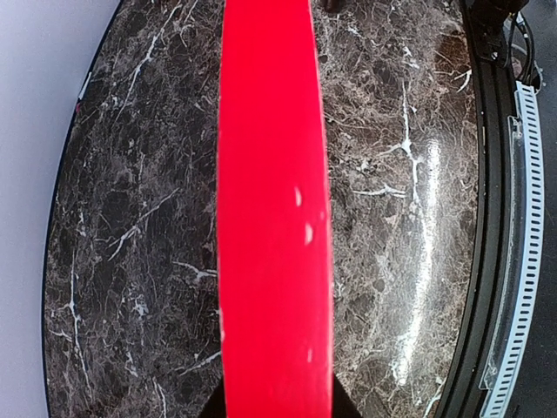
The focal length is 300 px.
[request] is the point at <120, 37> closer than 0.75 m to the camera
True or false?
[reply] True
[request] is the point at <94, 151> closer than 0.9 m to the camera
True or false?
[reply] True
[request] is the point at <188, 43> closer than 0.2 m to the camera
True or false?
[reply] False
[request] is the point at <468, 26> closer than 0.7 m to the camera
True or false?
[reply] True
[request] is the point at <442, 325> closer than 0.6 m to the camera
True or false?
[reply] True
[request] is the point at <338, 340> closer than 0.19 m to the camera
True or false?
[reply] False
